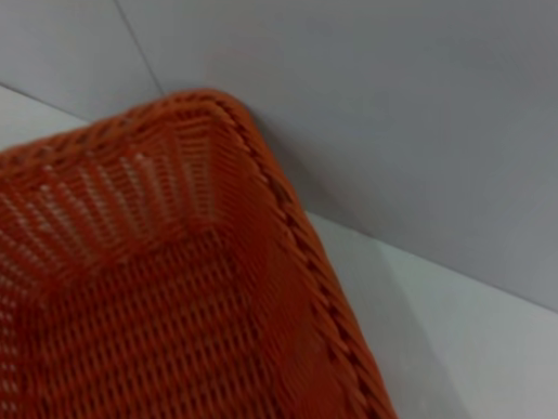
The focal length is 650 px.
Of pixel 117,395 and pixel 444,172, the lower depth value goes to pixel 444,172.
